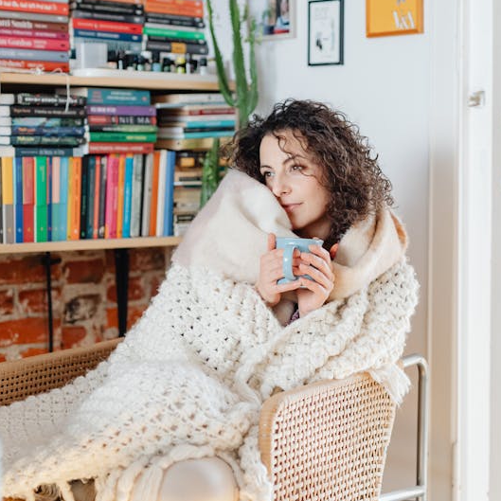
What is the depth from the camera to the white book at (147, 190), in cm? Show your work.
Edges: (149, 153), (144, 237)
Physical size across the line of sight: about 21.4 cm
Size in the image = sqrt((149 - 144)^2 + (237 - 153)^2) = 84 px
Focal length: about 1180 px
Depth = focal length * physical size / size in the image = 1180 * 21.4 / 84 = 300.6 cm
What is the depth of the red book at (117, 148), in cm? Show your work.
Edges: (87, 148), (154, 148)
Physical size across the line of sight: about 17.0 cm
Size in the image = 154 - 87 = 67 px
Depth = focal length * physical size / size in the image = 1180 * 17.0 / 67 = 299.4 cm
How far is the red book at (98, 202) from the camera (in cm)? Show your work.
Edges: (100, 157), (97, 238)
Physical size across the line of sight: about 20.2 cm
Size in the image = sqrt((100 - 97)^2 + (238 - 157)^2) = 81 px
Depth = focal length * physical size / size in the image = 1180 * 20.2 / 81 = 294.3 cm
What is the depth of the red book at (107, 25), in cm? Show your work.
Edges: (71, 23), (142, 29)
Physical size across the line of sight: about 18.0 cm
Size in the image = sqrt((142 - 71)^2 + (29 - 23)^2) = 71 px
Depth = focal length * physical size / size in the image = 1180 * 18.0 / 71 = 299.2 cm
